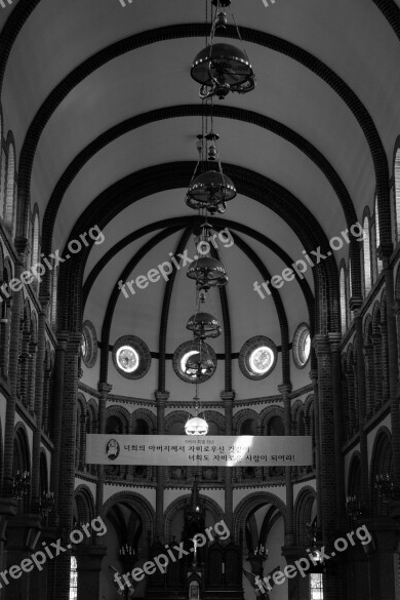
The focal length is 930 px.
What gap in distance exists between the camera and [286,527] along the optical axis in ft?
141

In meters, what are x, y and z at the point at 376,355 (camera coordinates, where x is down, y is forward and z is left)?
(1.83, 30.85, -5.84)

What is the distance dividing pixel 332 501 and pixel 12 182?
56.4 ft

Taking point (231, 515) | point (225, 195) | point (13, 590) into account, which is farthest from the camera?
point (231, 515)

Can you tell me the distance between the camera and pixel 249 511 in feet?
149

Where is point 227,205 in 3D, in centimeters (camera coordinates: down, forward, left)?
(-419, 4146, -121)

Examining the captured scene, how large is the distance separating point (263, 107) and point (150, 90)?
13.4 feet

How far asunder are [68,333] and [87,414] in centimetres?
836

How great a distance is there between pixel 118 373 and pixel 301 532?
38.8ft

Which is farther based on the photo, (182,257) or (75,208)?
(182,257)

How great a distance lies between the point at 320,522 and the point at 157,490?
11.3 m

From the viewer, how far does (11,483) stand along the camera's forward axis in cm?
2491

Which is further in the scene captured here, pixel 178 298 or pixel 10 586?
pixel 178 298

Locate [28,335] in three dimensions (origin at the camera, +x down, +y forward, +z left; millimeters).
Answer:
(1176, 30600, 5626)

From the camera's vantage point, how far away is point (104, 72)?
98.5ft

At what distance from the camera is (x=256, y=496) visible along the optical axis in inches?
1769

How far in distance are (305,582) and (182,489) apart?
7.78 meters

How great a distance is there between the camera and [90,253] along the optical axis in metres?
40.9

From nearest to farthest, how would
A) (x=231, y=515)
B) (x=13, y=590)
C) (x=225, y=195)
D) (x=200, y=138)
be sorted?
(x=225, y=195) < (x=13, y=590) < (x=200, y=138) < (x=231, y=515)

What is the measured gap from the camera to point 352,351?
113 feet

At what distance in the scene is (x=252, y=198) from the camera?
3918 cm

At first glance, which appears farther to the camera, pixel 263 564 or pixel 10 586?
pixel 263 564

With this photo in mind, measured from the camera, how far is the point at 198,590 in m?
42.3
